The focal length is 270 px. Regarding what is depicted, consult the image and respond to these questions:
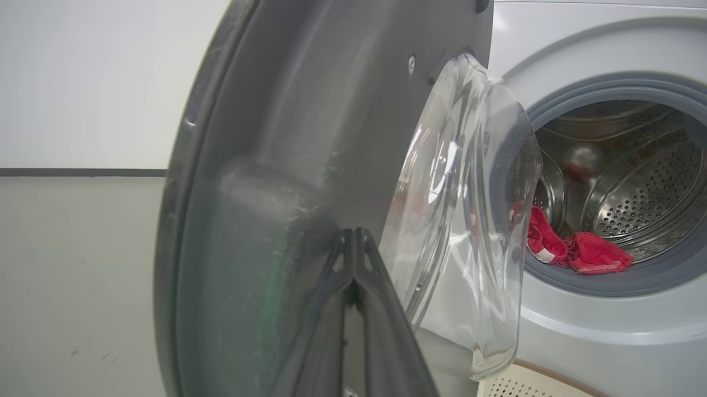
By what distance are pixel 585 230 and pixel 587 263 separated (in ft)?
0.95

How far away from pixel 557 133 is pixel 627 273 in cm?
37.0

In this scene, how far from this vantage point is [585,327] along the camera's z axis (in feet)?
1.48

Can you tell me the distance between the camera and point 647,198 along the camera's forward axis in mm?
600

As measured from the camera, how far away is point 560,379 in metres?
0.47

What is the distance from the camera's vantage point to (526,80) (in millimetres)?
400

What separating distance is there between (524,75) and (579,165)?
415mm

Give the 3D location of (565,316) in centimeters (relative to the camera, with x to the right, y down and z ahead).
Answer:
(37.6, 22.0, 46.4)

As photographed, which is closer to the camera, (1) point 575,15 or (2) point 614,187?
(1) point 575,15

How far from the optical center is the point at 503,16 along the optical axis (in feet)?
1.23

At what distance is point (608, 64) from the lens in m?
0.34

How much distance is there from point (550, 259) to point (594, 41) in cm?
36.0

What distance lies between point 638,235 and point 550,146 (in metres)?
0.29

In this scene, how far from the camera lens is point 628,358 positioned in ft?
1.35

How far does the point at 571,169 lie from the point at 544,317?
40.7cm

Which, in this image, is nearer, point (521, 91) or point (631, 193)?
point (521, 91)

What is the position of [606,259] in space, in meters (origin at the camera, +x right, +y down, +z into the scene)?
(0.441, 0.116, 0.453)

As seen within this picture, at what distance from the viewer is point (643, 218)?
24.16 inches

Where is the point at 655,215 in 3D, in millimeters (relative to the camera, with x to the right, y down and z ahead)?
(709, 53, 597)

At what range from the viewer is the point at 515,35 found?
14.88 inches
